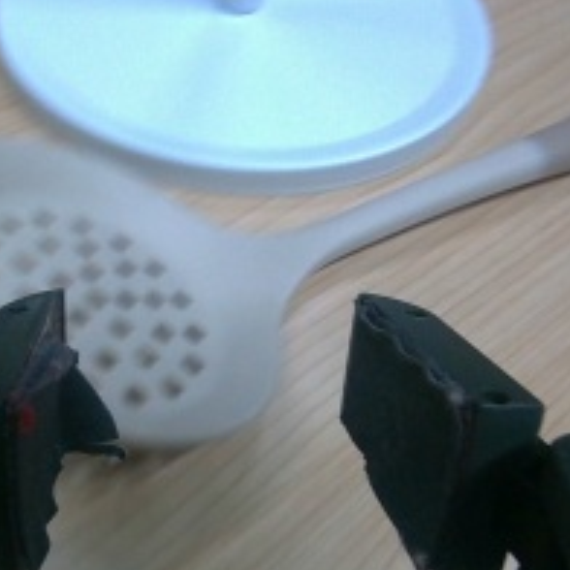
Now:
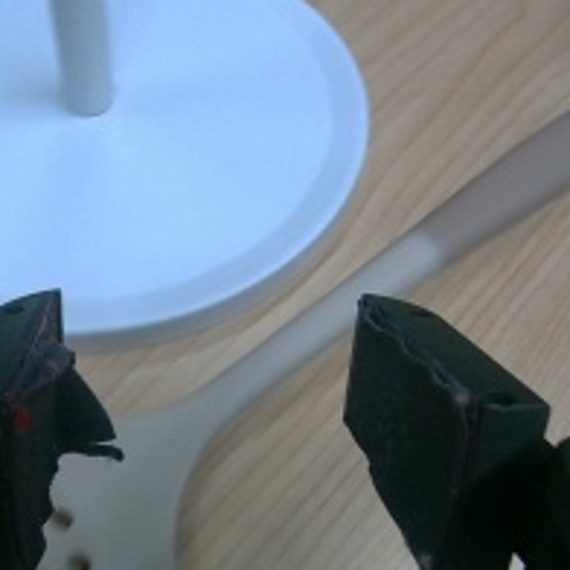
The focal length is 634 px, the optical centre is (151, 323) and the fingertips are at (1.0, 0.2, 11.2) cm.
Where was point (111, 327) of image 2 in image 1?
[235, 166]
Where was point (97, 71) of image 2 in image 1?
out of view
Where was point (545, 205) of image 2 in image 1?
out of view
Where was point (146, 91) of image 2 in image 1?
[292, 4]
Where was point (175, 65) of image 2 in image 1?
out of view
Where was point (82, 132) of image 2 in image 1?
[231, 26]
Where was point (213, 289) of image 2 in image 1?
[332, 155]
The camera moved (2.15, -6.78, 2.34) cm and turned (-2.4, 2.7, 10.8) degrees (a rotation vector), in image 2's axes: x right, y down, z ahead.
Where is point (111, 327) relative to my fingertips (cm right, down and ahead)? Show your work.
Match in image 1: (235, 166)
Lens distortion: small
Corrected for the turn = (235, 166) rotated by (2.4, -2.7, -10.8) degrees = (172, 128)
Parallax in y = 128 - 327 = -199 px
Pixels from centre = 128 - 323 = -195 px
Depth = (focal length × move down - pixels from centre × move ahead) / parallax = (634 × (-6.78) - (-195) × 2.34) / (-199) = (-4298.52 - (-456.3)) / (-199) = -3842.22 / (-199) = 19.3 cm
Right of the camera = (x - centre x) × depth / focal length = (111 - 151) × 19.3 / 634 = -1.2 cm
Down from the camera = (y - centre y) × depth / focal length = (327 - 323) × 19.3 / 634 = 0.1 cm
From the fingertips = (right, down, depth) - fingertips = (-1.2, 0.1, 19.3) - (1.0, 0.2, 11.2) = (-2.2, -0.1, 8.1) cm
Between the fingers? no
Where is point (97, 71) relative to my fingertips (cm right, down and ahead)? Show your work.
Match in image 1: out of view, so can't triangulate
Depth ≈ 23.0 cm
Right of the camera = (x - centre x) × depth / focal length = (97 - 151) × 23.0 / 634 = -2.0 cm
Down from the camera = (y - centre y) × depth / focal length = (71 - 323) × 23.0 / 634 = -9.1 cm
From the fingertips = (right, down, depth) - fingertips = (-2.0, -9.1, 23.0) - (1.0, 0.2, 11.2) = (-3.0, -9.3, 11.8) cm
Between the fingers? no
